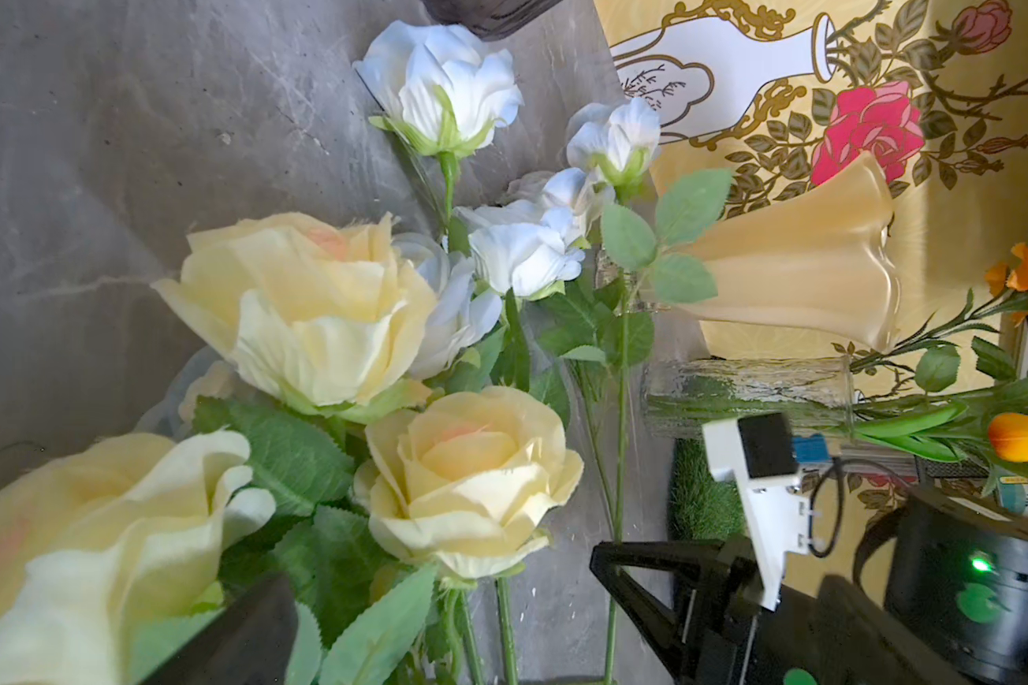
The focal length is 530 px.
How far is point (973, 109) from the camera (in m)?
0.529
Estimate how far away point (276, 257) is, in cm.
14.3
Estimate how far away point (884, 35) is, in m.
0.512
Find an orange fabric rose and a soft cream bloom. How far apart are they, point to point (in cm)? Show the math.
Orange fabric rose: pixel (1027, 438), depth ≈ 37.2 cm
Soft cream bloom: pixel (459, 484), depth ≈ 16.7 cm
Offset in the image plane ≈ 36.8 cm
Depth offset = 37.2 − 16.7 = 20.5 cm
Total distance = √(offset in the image plane² + depth offset²) = √(36.8² + 20.5²) = 42.1 cm
